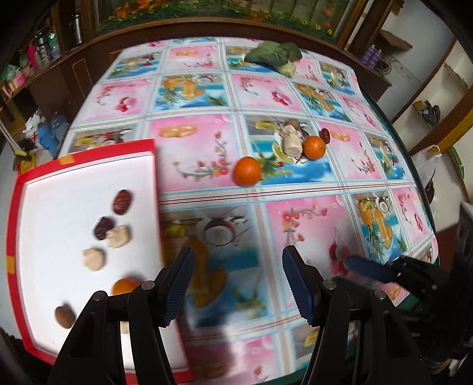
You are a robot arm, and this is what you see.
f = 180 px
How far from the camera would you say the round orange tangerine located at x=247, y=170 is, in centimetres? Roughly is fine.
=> about 19 cm
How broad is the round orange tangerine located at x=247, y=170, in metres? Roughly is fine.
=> about 0.03 m
